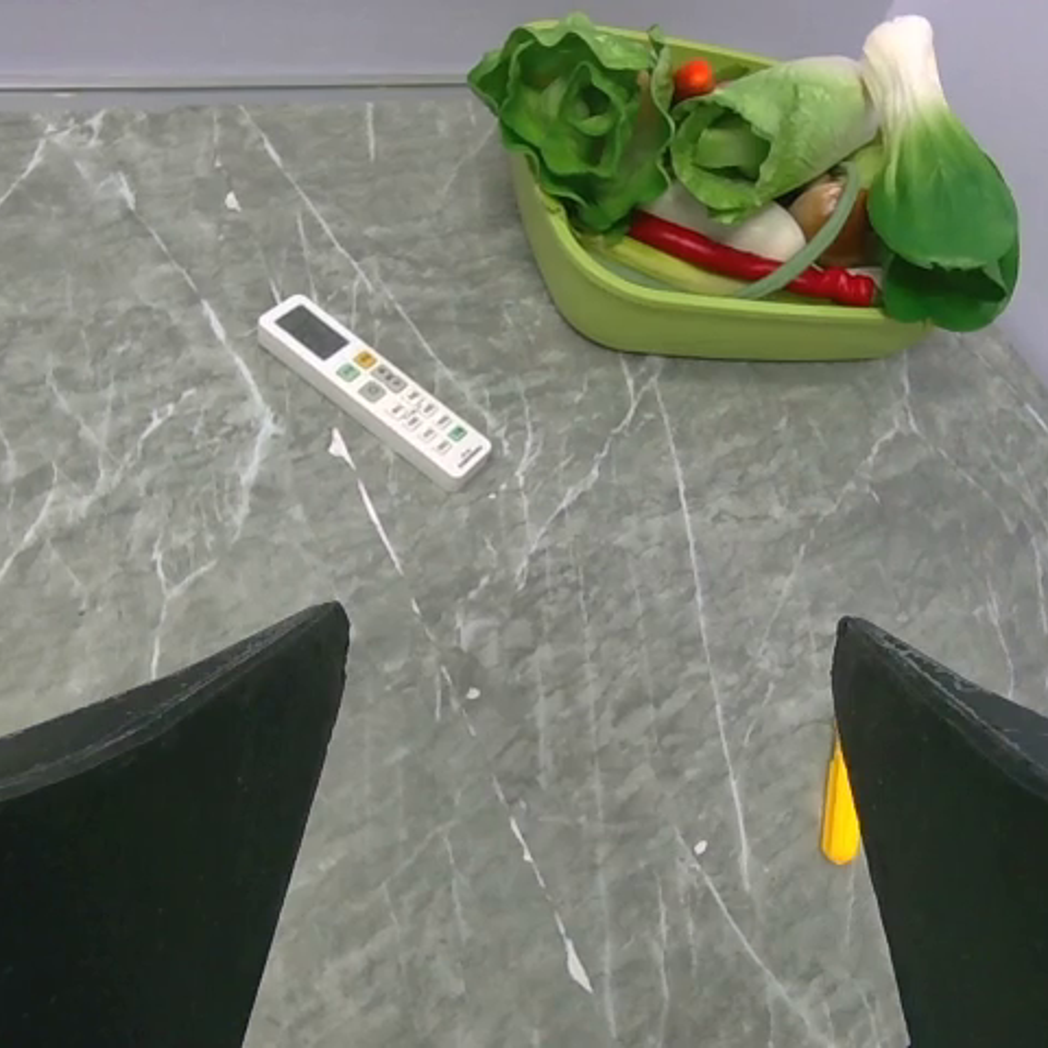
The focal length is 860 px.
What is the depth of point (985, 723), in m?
0.095
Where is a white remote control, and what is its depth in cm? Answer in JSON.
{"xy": [330, 359], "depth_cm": 48.7}
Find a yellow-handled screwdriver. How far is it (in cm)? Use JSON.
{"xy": [839, 841], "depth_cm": 46.3}
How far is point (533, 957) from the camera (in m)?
0.391
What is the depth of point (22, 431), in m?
0.427
